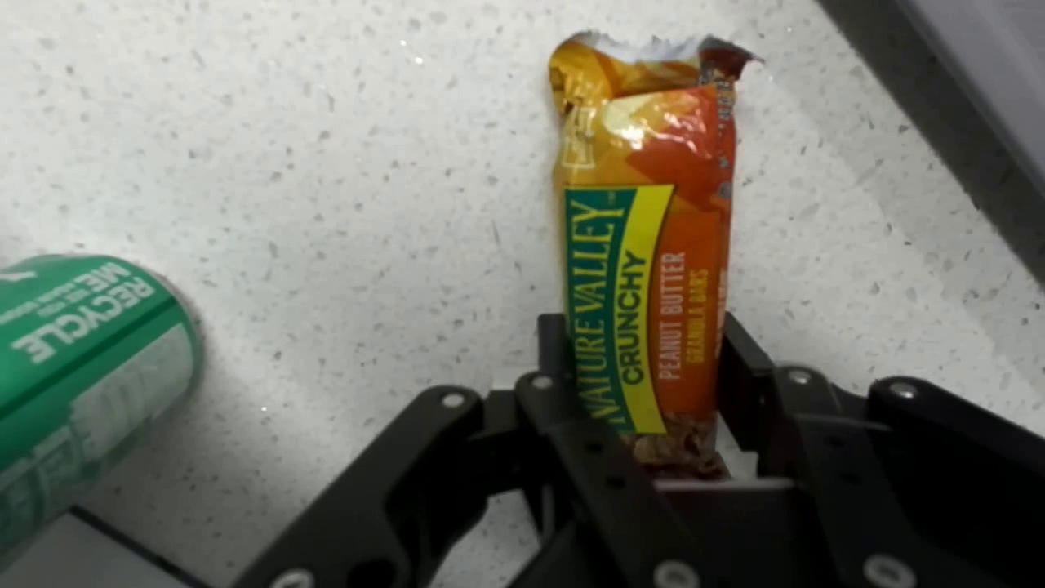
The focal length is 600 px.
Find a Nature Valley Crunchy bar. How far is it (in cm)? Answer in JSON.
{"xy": [643, 100], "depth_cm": 12.4}
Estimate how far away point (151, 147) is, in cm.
16.2
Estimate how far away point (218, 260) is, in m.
0.173
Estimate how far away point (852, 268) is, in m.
0.162
